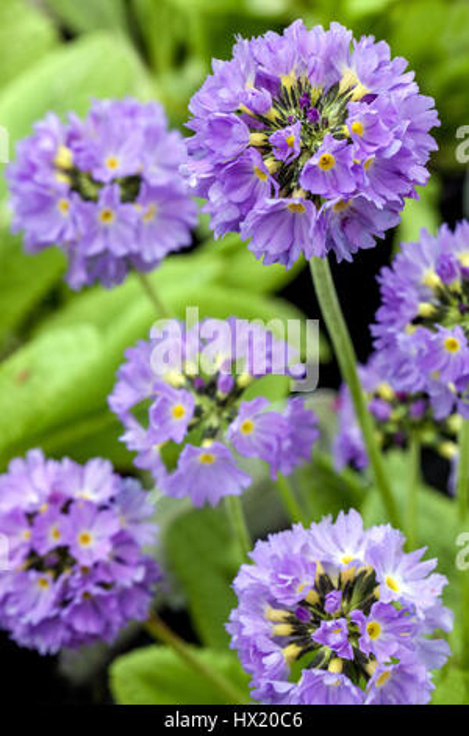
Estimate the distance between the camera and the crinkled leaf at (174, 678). The range from the camera to the crinkled leaf at (174, 678) is 52.3cm.
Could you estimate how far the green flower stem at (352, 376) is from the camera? In camera coordinates, the green flower stem at (352, 376) has a depth of 41.8cm.
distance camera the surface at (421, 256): From the viewpoint of this photo, the surface at (421, 256) is 42.1cm away.
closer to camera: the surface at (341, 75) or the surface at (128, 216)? Between the surface at (341, 75) and the surface at (128, 216), the one more in the foreground is the surface at (341, 75).
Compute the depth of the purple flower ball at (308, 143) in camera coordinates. From the look of it, the purple flower ball at (308, 143) is 36.5cm from the camera.
